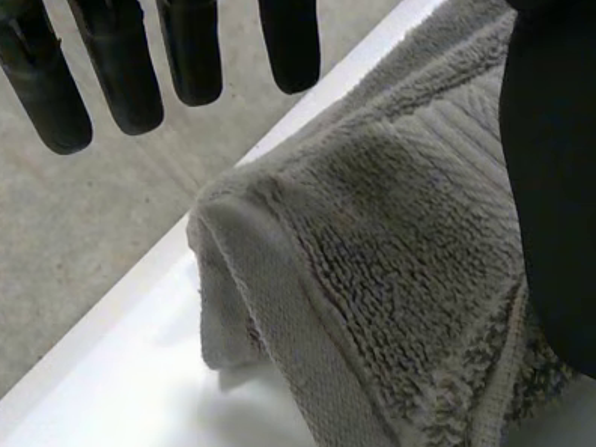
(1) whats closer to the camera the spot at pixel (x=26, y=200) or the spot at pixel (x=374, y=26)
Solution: the spot at pixel (x=26, y=200)
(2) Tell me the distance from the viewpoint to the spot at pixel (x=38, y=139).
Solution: 56.6cm
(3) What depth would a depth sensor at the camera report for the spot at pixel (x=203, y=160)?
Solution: 64.8cm
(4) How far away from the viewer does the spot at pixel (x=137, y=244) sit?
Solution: 60.3cm
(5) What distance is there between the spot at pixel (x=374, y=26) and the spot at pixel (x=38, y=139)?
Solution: 44.4cm
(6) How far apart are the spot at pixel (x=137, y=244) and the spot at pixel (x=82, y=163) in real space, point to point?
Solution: 9.7cm
